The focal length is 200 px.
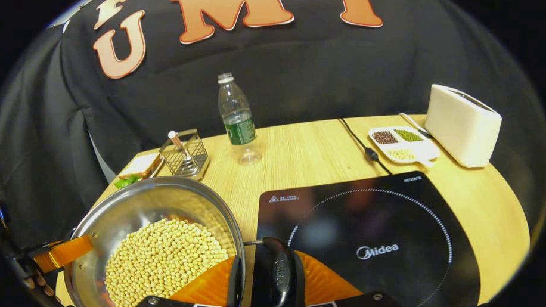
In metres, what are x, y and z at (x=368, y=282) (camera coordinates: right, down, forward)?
(0.098, 0.138, 0.129)

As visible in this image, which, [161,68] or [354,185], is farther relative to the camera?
[161,68]

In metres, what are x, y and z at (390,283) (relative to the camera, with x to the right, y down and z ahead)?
(0.122, 0.140, 0.120)

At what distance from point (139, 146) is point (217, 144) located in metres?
0.561

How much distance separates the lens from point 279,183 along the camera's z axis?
37.9 centimetres

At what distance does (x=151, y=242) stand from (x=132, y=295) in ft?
0.333

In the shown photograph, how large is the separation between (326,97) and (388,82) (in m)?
0.276

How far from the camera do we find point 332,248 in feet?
0.581

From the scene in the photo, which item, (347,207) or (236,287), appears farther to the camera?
(347,207)

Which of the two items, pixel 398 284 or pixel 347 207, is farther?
pixel 347 207

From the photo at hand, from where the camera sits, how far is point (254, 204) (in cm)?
33.8

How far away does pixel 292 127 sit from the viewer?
2.008 feet

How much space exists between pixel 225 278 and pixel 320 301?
6.3 cm

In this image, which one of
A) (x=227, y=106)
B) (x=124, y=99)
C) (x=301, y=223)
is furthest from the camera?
(x=124, y=99)

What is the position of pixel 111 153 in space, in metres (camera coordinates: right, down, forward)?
(-0.824, -0.028, 0.729)

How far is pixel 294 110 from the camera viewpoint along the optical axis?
70.4 cm

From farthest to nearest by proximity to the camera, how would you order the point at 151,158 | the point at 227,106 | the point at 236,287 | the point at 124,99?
the point at 124,99, the point at 151,158, the point at 227,106, the point at 236,287

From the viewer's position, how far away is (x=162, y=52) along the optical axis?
52.2 cm

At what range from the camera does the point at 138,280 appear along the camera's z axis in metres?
0.145

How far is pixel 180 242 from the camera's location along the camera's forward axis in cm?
20.8

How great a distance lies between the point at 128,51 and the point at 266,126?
0.700 meters

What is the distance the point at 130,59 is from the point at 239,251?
0.845 metres

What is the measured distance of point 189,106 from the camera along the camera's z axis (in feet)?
2.244
